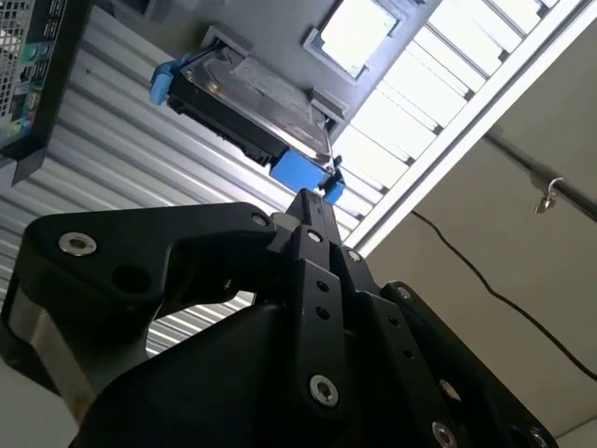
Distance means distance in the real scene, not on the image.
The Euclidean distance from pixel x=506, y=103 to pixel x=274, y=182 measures 23.3 centimetres.
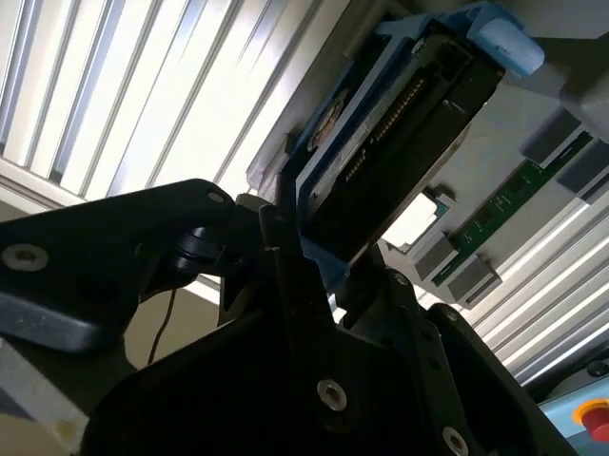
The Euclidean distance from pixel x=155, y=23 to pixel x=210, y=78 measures 4.3 centimetres.
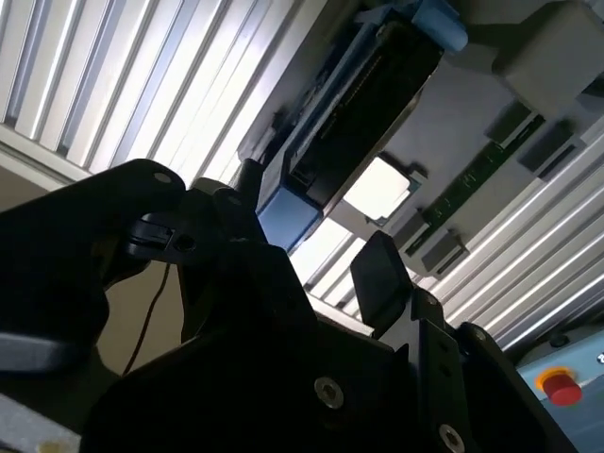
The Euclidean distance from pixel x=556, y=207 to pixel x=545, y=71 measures 22.7 centimetres.
